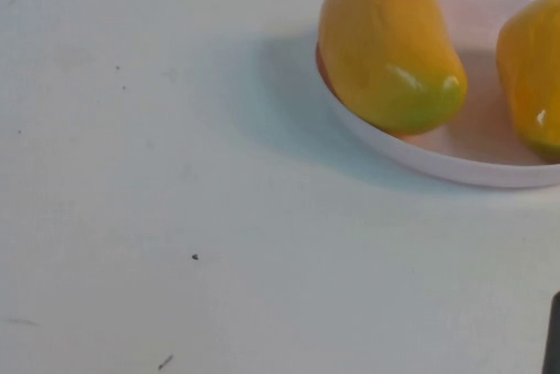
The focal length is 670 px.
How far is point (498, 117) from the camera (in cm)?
37.1
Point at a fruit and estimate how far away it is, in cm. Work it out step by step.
Position in the image: (393, 69)
Edge pixels: (328, 76), (447, 30)
Size in the image = √((447 - 328)² + (76 - 30)²) = 128 px
Actual size ≈ 6.3 cm
Distance from the camera = focal length · actual size / size in the image = 670 · 6.3 / 128 = 33.0 cm
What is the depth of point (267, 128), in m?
0.35
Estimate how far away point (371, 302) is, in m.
0.27
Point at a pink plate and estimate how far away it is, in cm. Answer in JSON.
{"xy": [477, 149], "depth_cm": 34.7}
